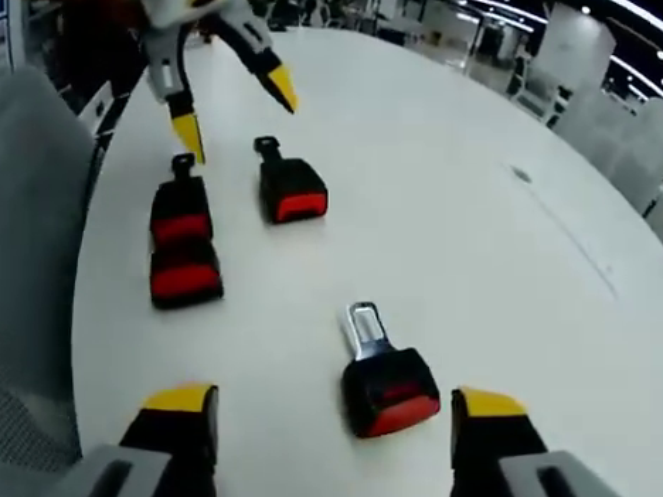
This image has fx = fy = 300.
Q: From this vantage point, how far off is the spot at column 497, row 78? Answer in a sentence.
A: The spot at column 497, row 78 lies at roughly 378.8 centimeters from the camera.
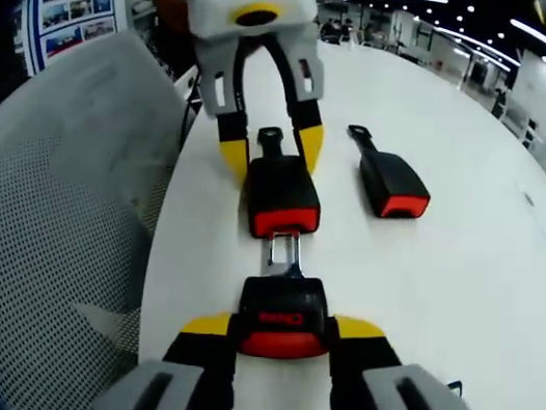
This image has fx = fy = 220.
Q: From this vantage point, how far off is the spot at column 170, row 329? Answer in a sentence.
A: The spot at column 170, row 329 lies at roughly 11.6 centimeters from the camera.
